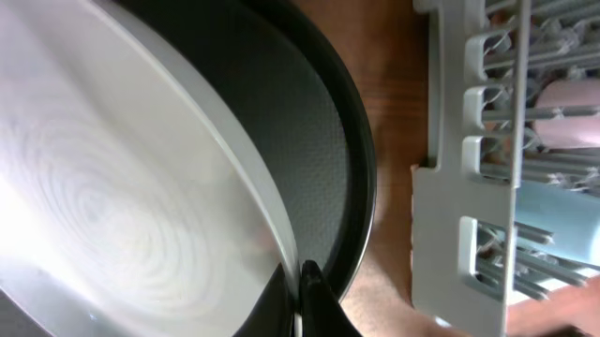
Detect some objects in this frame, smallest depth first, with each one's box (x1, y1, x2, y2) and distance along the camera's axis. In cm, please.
black round tray: [117, 0, 376, 298]; 26.1 cm
light blue cup: [516, 182, 600, 266]; 27.6 cm
gray dish rack: [412, 0, 600, 336]; 28.0 cm
pink cup: [534, 80, 600, 149]; 30.3 cm

